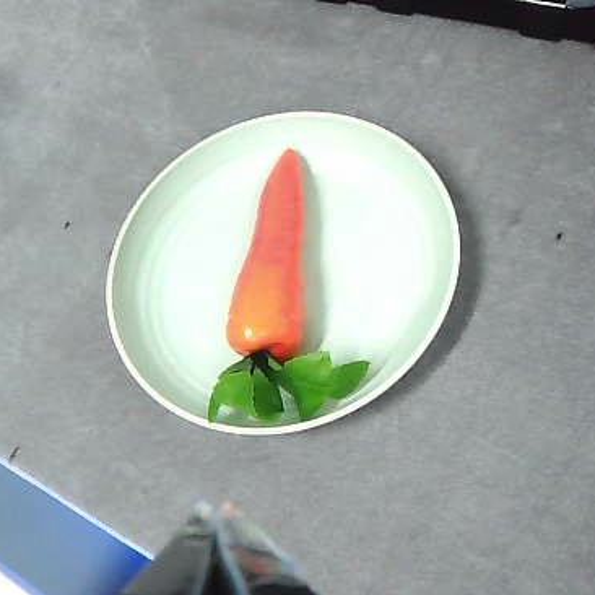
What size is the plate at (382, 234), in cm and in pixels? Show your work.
Actual size ≈ 19.9 cm
Opposite edges: (108, 273), (457, 273)
Apparent size = 457 - 108 = 349 px
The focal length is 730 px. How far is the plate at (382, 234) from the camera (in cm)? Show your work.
Distance = focal length * actual size / apparent size = 730 * 19.9 / 349 = 41.6 cm
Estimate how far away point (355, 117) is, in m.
0.459
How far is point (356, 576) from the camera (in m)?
0.364
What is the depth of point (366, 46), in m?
0.476
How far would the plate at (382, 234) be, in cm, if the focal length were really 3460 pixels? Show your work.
Distance = focal length * actual size / apparent size = 3460 * 19.9 / 349 = 197.3 cm
